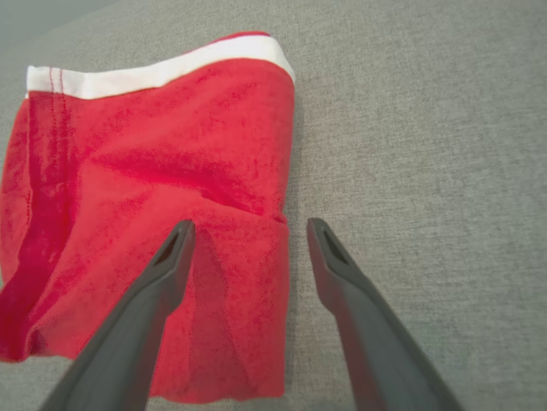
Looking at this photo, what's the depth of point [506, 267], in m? 0.121 m
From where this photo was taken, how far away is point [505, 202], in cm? 12.9 cm
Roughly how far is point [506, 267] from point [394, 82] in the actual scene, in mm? 102 mm
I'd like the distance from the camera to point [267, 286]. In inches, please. 4.6 in
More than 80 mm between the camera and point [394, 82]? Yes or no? yes
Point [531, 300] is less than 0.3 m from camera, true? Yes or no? yes
